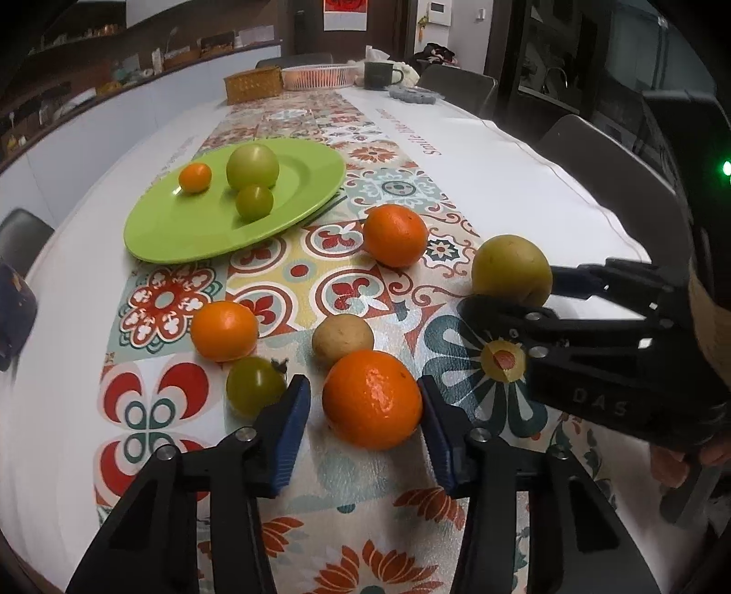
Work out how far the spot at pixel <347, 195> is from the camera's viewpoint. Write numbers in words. two hundred thirty-two millimetres
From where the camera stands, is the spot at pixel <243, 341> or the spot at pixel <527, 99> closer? the spot at pixel <243, 341>
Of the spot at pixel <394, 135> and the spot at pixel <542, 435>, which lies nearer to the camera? the spot at pixel <542, 435>
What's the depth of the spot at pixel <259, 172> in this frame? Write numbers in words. two hundred five millimetres
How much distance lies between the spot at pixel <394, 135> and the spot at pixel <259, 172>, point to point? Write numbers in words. two hundred thirty-six millimetres
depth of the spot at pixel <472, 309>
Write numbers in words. one hundred forty-two millimetres
